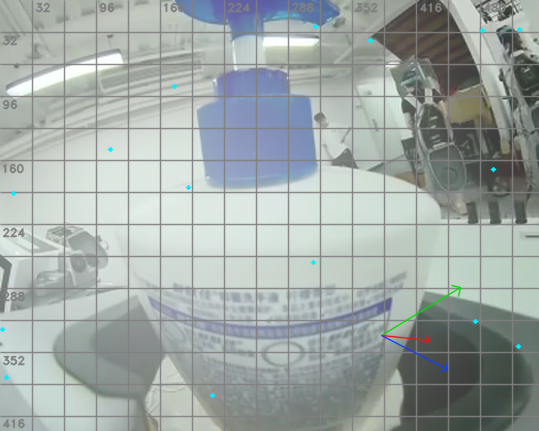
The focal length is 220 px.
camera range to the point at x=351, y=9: 2.32 metres
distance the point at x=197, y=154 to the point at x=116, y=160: 1.19 metres
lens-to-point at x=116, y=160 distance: 2.80 metres
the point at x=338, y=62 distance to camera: 3.49 metres
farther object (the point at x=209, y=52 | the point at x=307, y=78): the point at x=307, y=78
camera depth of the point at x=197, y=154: 3.24 metres
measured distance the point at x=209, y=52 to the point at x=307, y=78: 2.02 metres
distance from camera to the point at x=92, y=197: 2.70 metres
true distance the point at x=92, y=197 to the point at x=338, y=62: 4.66 metres
